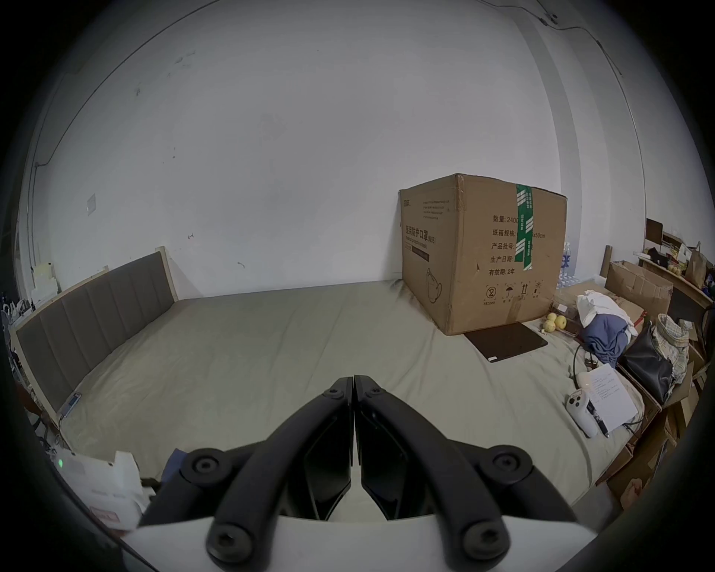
The distance from the camera to point <495, 165> comes out to 1006 mm.
Of point <214, 434> and point <499, 275>, nearest the camera position is point <214, 434>.
The z-distance from the camera to point <486, 306> is 613 mm.
